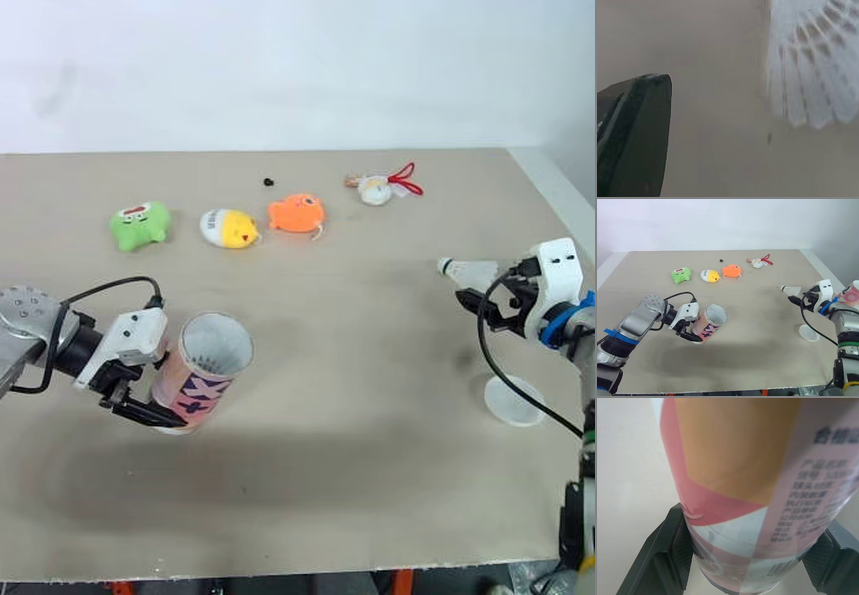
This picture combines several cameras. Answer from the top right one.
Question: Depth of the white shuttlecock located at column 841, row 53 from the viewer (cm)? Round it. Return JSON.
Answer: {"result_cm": 13}

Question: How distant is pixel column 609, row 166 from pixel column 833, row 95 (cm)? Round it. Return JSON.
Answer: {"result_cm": 9}

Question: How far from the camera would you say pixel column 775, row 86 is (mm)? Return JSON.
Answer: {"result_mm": 137}

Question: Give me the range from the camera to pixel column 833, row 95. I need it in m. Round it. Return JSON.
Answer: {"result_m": 0.13}

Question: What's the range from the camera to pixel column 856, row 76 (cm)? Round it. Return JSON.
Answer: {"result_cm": 13}

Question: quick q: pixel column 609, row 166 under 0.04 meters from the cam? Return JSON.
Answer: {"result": false}

